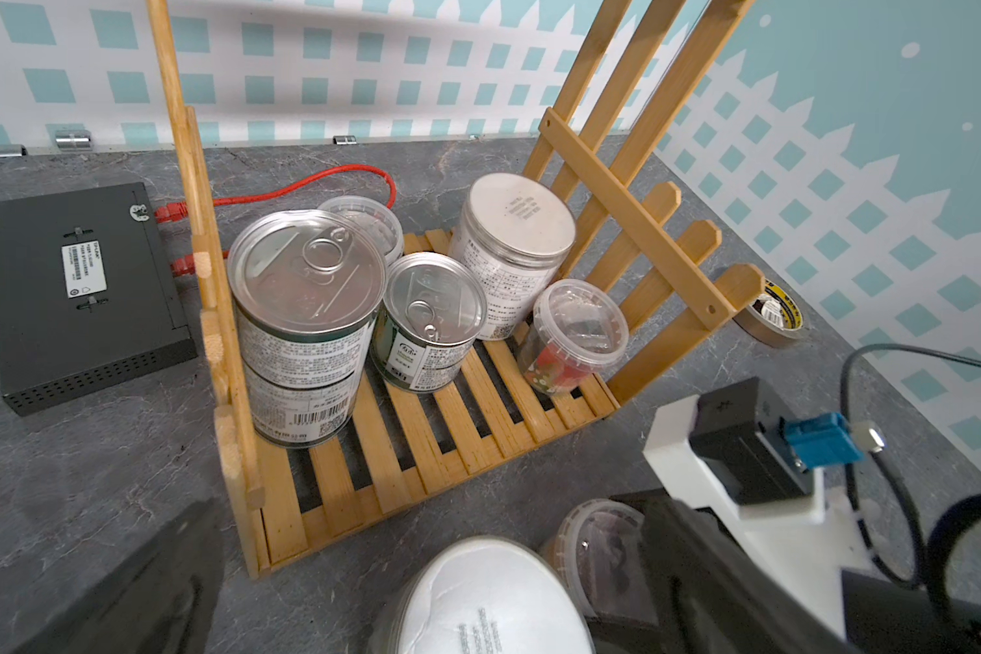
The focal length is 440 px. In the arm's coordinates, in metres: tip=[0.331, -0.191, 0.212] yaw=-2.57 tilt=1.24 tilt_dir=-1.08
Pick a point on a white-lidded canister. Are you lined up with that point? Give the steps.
White-lidded canister: at (516, 221)
Going straight down, the gripper lands at: (341, 644)
Error right in the image ≈ 0.081 m
Error up in the image ≈ 0.211 m
Image right, in the arm's axes = (cos(yaw), sin(yaw)) = (cos(-2.57), sin(-2.57)) = (-0.841, -0.541)
Image up, in the arm's axes = (-sin(yaw), cos(yaw)) = (0.541, -0.841)
Move = error right × image right + error up × image up = 0.081 × (-0.841, -0.541) + 0.211 × (0.541, -0.841) = (0.046, -0.221) m
New position = tip + move = (0.331, -0.191) + (0.046, -0.221) = (0.377, -0.412) m
Length of the move = √(0.046² + (-0.221)²) = 0.226 m
Lined up (within 0.02 m)? 0.226 ≥ 0.02, so no
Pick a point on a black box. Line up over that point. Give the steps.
Black box: at (82, 290)
Going straight down, the gripper lands at: (341, 644)
Error right in the image ≈ -0.201 m
Error up in the image ≈ 0.170 m
Image right, in the arm's axes = (cos(yaw), sin(yaw)) = (cos(-2.57), sin(-2.57)) = (-0.841, -0.541)
Image up, in the arm's axes = (-sin(yaw), cos(yaw)) = (0.541, -0.841)
Move = error right × image right + error up × image up = -0.201 × (-0.841, -0.541) + 0.170 × (0.541, -0.841) = (0.261, -0.034) m
New position = tip + move = (0.331, -0.191) + (0.261, -0.034) = (0.592, -0.225) m
Length of the move = √(0.261² + (-0.034)²) = 0.263 m
Lined up before moving (within 0.02 m)? 0.263 ≥ 0.02, so no
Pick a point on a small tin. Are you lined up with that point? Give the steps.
Small tin: at (433, 301)
Going straight down, the gripper lands at: (341, 644)
Error right in the image ≈ 0.032 m
Error up in the image ≈ 0.166 m
Image right, in the arm's axes = (cos(yaw), sin(yaw)) = (cos(-2.57), sin(-2.57)) = (-0.841, -0.541)
Image up, in the arm's axes = (-sin(yaw), cos(yaw)) = (0.541, -0.841)
Move = error right × image right + error up × image up = 0.032 × (-0.841, -0.541) + 0.166 × (0.541, -0.841) = (0.063, -0.157) m
New position = tip + move = (0.331, -0.191) + (0.063, -0.157) = (0.394, -0.348) m
Length of the move = √(0.063² + (-0.157)²) = 0.169 m
Lined up (within 0.02 m)? 0.169 ≥ 0.02, so no
